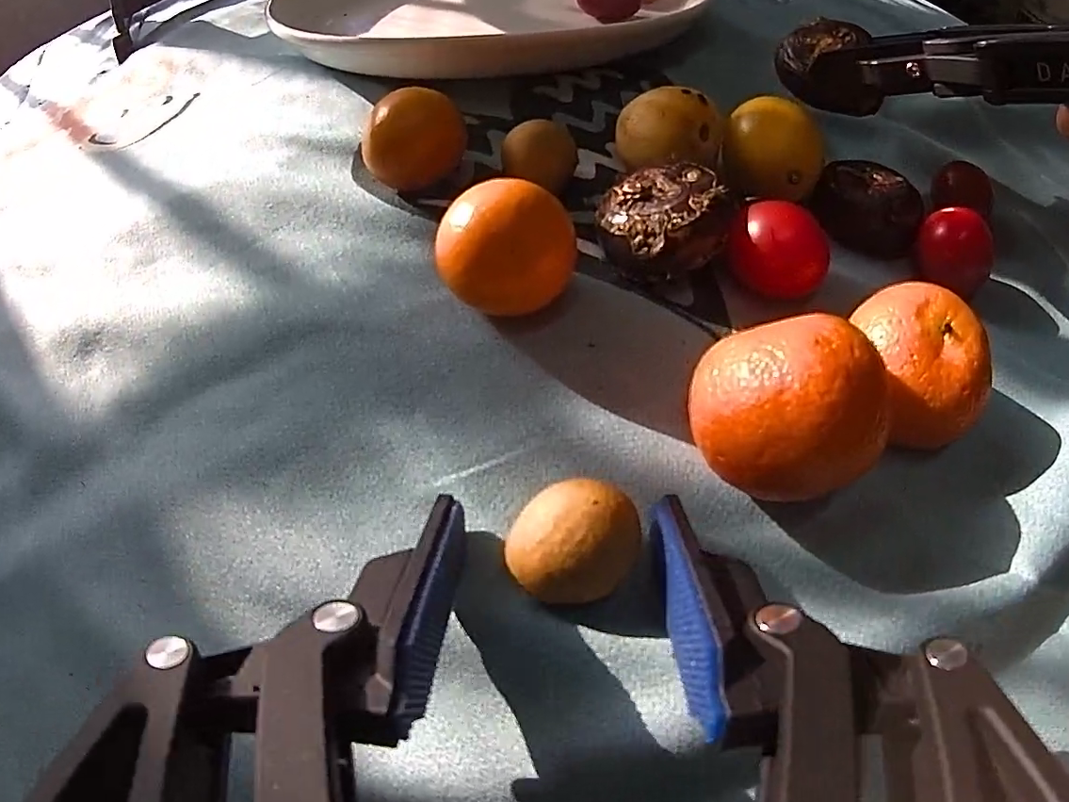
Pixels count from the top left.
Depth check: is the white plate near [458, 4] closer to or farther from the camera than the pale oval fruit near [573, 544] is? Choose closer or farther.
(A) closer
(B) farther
B
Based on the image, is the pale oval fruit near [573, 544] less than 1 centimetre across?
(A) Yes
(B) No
B
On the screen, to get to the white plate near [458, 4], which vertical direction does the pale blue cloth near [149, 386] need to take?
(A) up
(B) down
A
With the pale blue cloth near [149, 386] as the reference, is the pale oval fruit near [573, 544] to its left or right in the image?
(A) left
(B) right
B
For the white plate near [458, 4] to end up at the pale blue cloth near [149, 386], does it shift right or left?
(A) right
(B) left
B
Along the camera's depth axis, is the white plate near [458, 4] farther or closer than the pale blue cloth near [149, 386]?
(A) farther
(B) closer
A
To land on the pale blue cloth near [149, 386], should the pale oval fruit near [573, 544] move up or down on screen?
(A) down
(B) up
B
